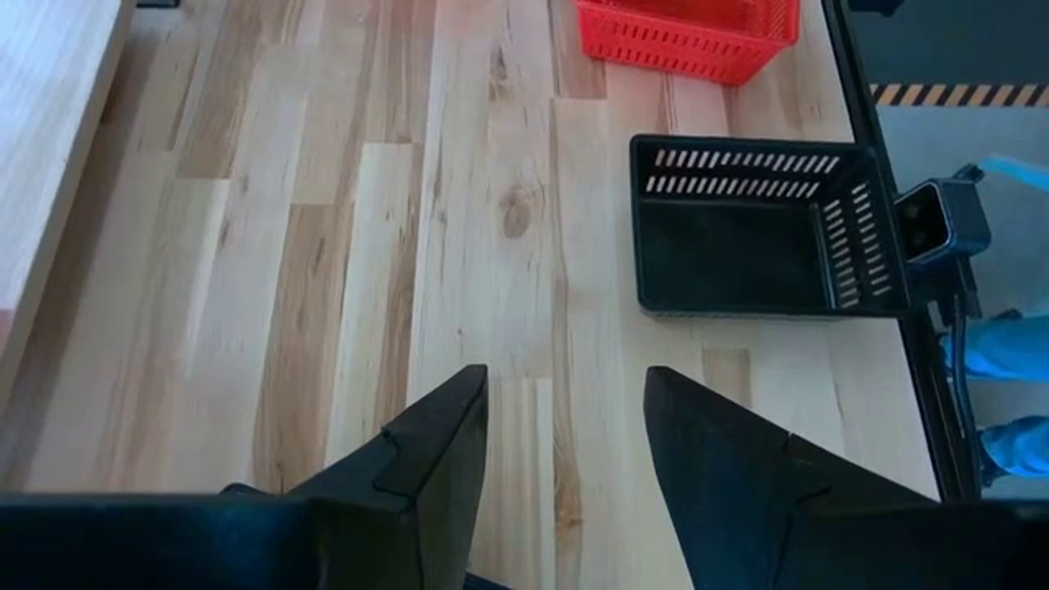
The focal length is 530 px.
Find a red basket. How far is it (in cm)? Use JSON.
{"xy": [712, 40], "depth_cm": 36.0}
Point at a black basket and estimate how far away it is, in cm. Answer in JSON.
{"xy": [766, 240], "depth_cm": 36.5}
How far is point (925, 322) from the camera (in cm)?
34.8
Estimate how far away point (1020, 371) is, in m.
0.313
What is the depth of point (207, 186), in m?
0.363
